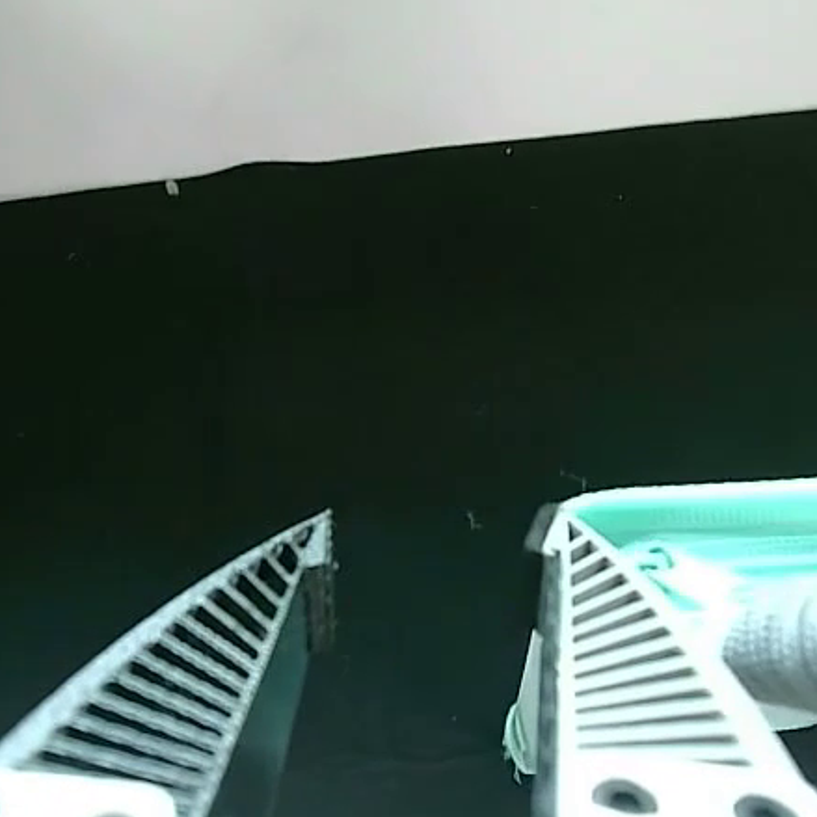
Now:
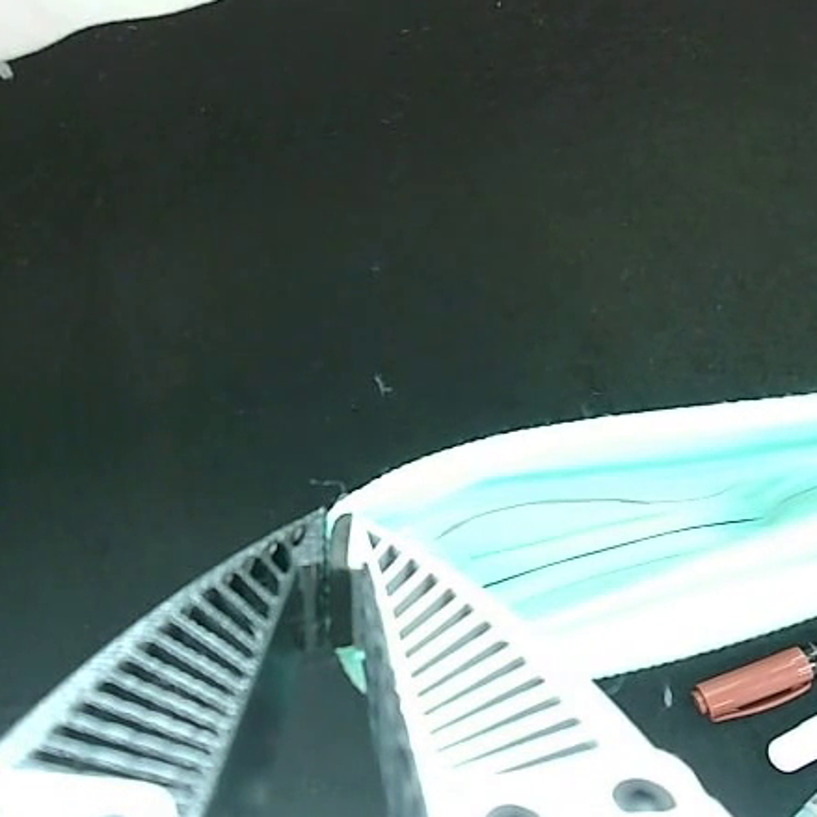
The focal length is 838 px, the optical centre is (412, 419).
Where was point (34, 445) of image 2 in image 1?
hidden
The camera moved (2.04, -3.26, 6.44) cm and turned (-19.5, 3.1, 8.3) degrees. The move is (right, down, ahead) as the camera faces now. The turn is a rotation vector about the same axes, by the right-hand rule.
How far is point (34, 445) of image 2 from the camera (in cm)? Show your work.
Same point in image 1: hidden, so can't triangulate
Depth by eye ~ 31.4 cm
